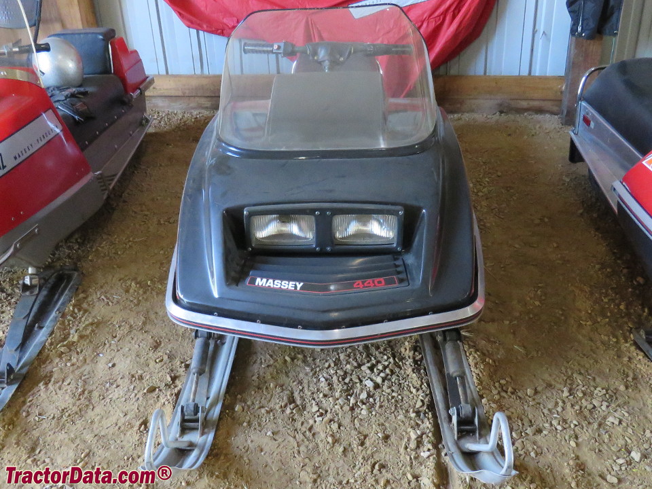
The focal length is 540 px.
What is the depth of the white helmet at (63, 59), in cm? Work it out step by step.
Endpoints: (60, 37), (60, 88)
Physical size ~ 30.7 cm
Size in pixels = 88 - 37 = 51 px
Distance = focal length * physical size / size in pixels = 540 * 30.7 / 51 = 325.1 cm
